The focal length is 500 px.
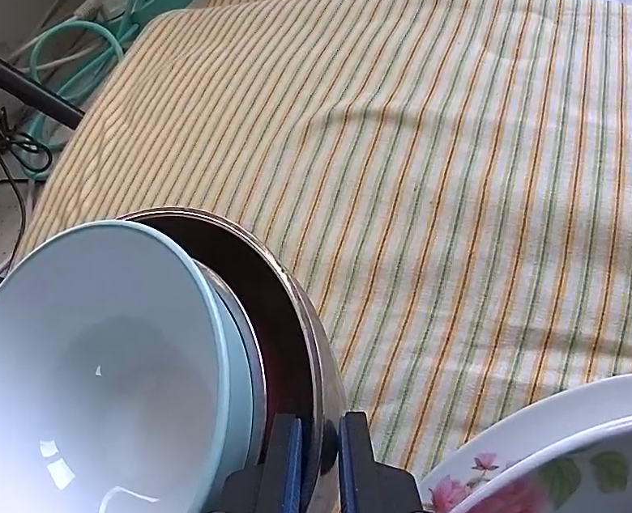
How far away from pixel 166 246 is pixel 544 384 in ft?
0.436

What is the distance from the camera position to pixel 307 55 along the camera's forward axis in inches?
11.16

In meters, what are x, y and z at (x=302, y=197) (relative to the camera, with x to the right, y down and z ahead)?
(-0.006, -0.028, 0.232)

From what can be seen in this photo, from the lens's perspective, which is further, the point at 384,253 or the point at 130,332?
the point at 384,253

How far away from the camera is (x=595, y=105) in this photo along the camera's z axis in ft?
0.659

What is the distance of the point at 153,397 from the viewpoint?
0.472 feet

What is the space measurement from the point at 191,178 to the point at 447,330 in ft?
0.530

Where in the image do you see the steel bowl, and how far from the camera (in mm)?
[309, 334], 131 mm

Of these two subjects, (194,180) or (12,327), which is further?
(194,180)

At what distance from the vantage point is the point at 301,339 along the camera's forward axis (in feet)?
0.440

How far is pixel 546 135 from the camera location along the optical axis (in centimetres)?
20.2

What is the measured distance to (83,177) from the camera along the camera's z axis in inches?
12.14

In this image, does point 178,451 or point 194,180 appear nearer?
point 178,451

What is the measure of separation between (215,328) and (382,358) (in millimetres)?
90

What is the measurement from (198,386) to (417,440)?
3.29 inches

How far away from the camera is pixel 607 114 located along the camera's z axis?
0.196 meters

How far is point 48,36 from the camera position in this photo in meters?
0.365

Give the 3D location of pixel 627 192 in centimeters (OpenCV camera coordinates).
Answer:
(12.7, -2.8, 17.6)
